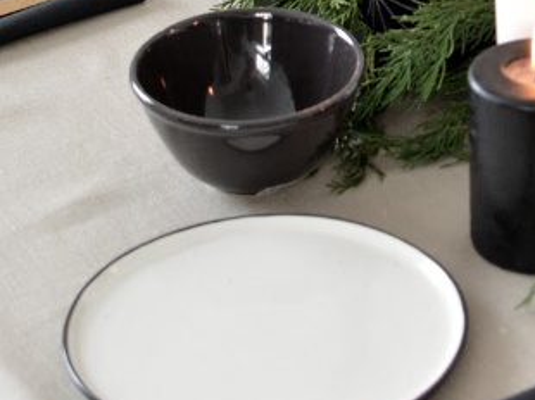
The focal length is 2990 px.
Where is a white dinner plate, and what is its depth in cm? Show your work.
Pixel: (263, 331)
Endpoints: (64, 345), (463, 316)
Size in pixels = sqrt((463 - 64)**2 + (345 - 316)**2) = 400 px
Actual size ~ 18.5 cm
Depth = focal length * actual size / size in pixels = 2990 * 18.5 / 400 = 138.3 cm
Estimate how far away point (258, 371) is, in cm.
136.1
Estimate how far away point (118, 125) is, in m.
1.571
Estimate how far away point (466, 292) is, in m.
1.431
